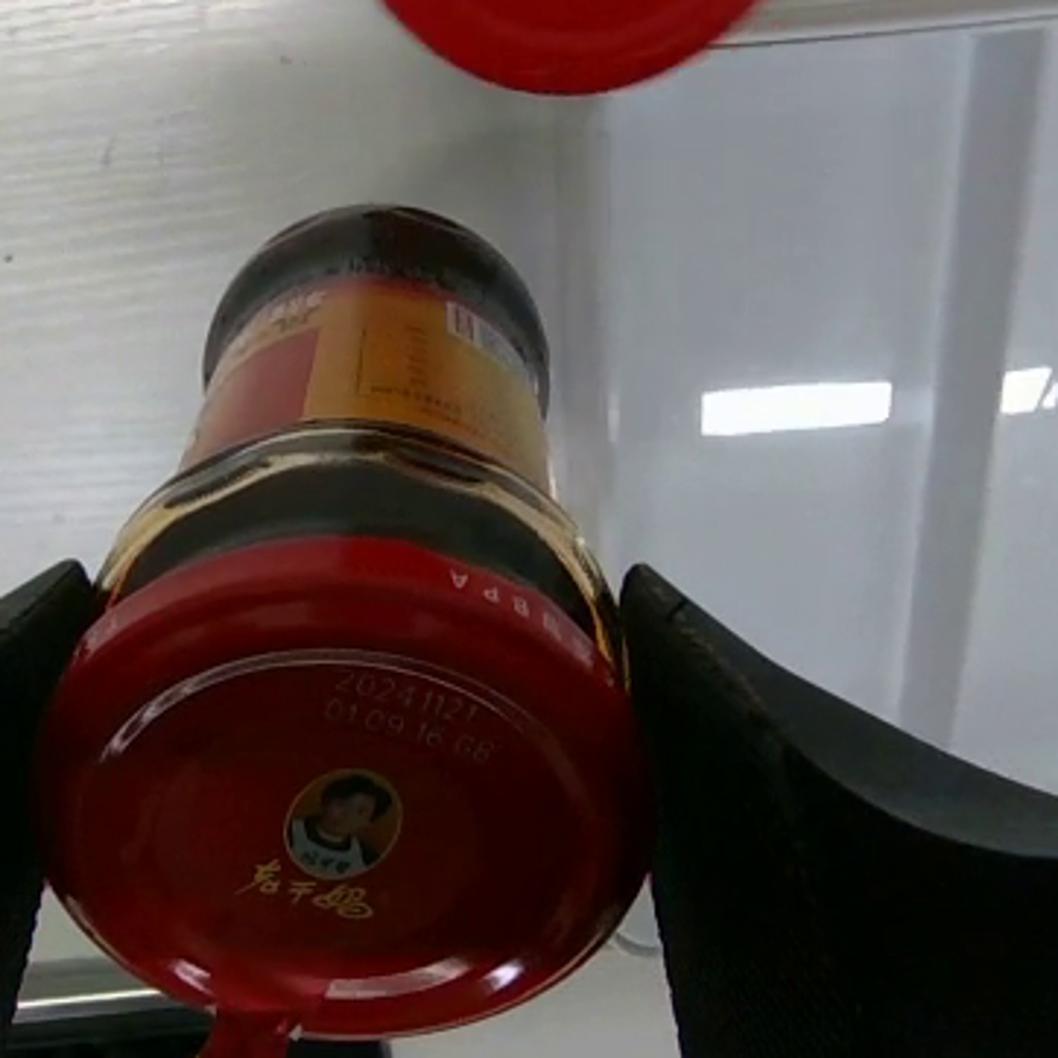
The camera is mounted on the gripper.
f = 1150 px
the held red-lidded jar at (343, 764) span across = 63 mm
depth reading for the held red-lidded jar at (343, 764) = 113 mm
